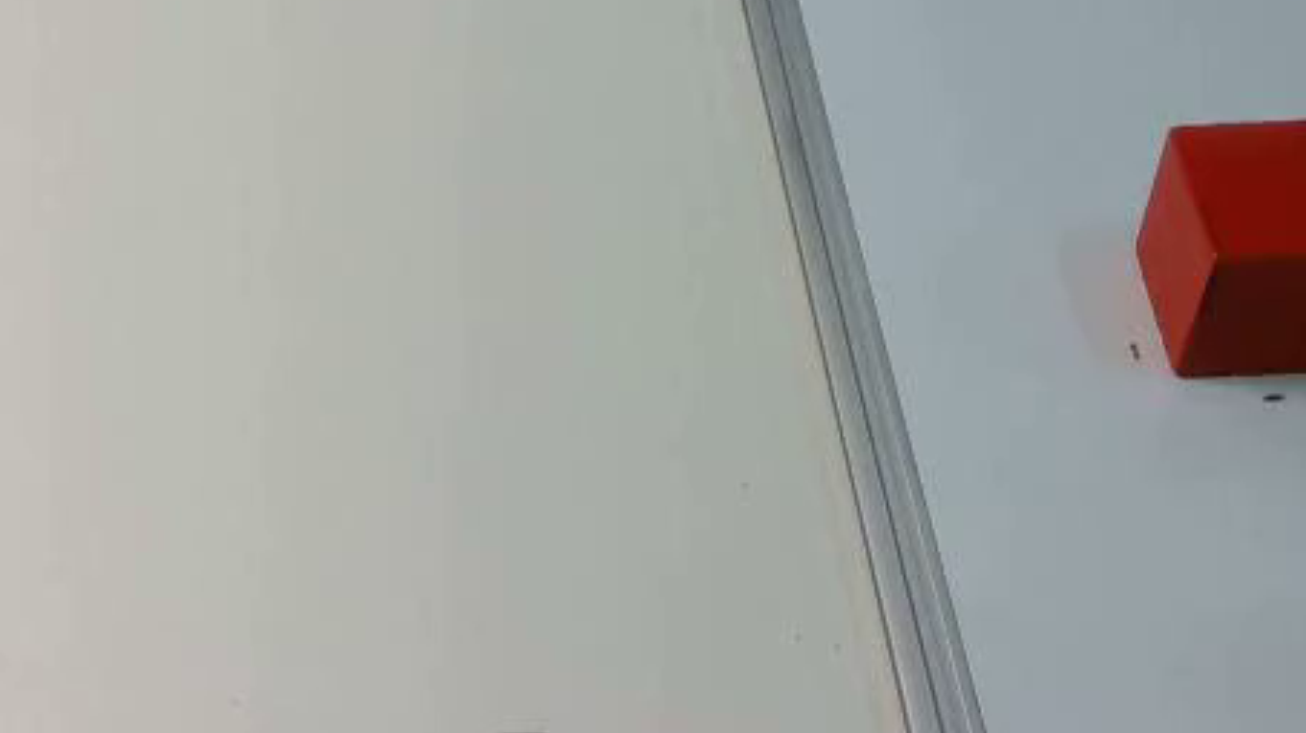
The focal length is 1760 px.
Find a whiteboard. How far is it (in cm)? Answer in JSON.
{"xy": [1258, 607], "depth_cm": 43.9}
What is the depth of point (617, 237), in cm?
53.1
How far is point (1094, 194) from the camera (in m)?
0.53
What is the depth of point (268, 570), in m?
0.45
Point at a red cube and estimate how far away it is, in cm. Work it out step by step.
Location: (1270, 248)
Endpoints: (1266, 125), (1276, 372)
Size in the image = √((1276 − 1266)² + (372 − 125)²) = 247 px
Physical size ≈ 6.6 cm
Distance = focal length × physical size / size in the image = 1760 × 6.6 / 247 = 47.0 cm
